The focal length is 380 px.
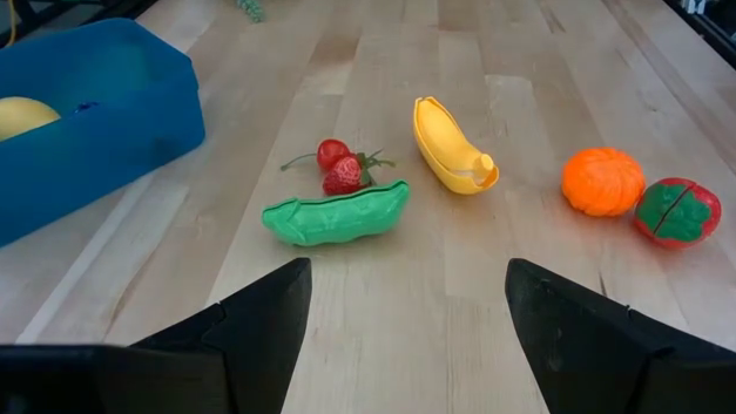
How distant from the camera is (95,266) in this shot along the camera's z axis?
0.765 ft

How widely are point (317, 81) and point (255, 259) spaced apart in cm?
21.6

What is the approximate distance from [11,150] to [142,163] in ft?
0.248

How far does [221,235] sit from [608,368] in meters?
0.232

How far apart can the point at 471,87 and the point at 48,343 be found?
0.376 meters

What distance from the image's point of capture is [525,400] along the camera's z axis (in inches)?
7.19

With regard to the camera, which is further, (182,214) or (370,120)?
(370,120)

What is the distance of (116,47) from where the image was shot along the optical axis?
1.097 ft

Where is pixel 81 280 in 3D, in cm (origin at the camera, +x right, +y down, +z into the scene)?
(-17.0, 4.4, 22.6)

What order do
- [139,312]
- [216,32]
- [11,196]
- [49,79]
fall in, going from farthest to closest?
1. [216,32]
2. [49,79]
3. [11,196]
4. [139,312]

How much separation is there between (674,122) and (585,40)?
6.41 inches

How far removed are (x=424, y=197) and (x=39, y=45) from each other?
0.322 m

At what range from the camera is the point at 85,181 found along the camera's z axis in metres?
0.262

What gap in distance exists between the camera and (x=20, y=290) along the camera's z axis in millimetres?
222

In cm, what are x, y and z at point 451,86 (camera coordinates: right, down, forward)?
(8.3, -12.0, 37.8)

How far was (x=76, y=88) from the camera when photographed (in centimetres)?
33.1

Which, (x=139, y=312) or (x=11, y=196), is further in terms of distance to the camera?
(x=11, y=196)

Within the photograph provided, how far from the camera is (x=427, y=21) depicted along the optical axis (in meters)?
0.479

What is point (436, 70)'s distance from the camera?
398mm

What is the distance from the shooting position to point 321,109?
34.9cm

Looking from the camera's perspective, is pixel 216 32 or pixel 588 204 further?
pixel 216 32

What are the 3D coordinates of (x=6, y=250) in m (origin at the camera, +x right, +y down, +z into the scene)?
(-0.228, 0.027, 0.241)

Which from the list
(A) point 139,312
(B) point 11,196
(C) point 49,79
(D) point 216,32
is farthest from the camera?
(D) point 216,32
